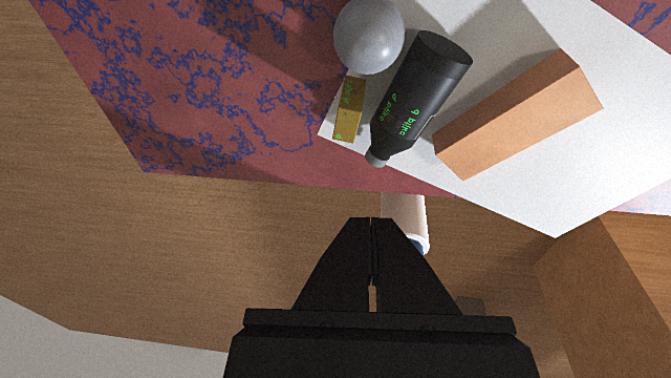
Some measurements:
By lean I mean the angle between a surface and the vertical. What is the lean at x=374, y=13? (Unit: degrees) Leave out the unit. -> 39
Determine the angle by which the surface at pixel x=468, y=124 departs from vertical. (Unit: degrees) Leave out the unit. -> 0
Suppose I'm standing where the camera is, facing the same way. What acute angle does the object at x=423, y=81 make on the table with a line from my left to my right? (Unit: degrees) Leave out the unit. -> 70
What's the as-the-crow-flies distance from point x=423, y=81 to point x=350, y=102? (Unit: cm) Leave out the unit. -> 7.2
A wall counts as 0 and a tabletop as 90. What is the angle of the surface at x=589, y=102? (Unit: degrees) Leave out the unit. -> 90
